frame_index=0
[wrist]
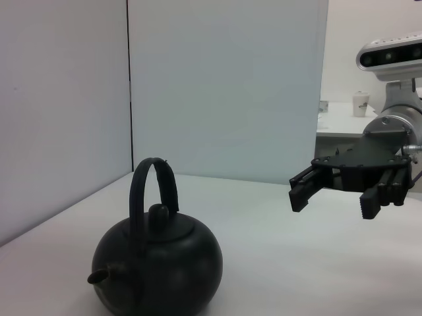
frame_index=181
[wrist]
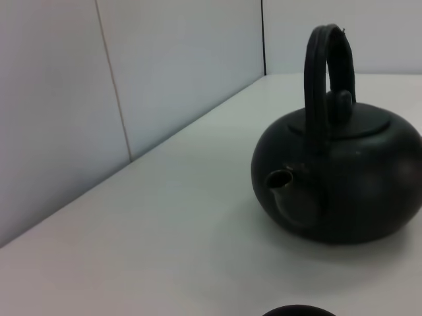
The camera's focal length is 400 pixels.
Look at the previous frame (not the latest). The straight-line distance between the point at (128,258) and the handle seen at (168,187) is 94 millimeters.
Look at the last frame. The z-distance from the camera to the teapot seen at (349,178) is 269 millimeters.
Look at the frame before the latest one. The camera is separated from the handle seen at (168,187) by 434 millimeters.
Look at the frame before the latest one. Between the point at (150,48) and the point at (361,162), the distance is 570 millimeters.
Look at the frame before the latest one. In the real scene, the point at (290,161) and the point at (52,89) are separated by 465 millimeters, point to point.
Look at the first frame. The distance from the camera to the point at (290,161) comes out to 818 millimeters.
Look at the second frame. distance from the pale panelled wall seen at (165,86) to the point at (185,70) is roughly 50 millimeters
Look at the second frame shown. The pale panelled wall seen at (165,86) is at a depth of 553 millimeters.
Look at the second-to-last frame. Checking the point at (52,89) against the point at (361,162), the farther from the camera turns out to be the point at (52,89).
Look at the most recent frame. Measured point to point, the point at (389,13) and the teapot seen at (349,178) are 503 millimeters apart.
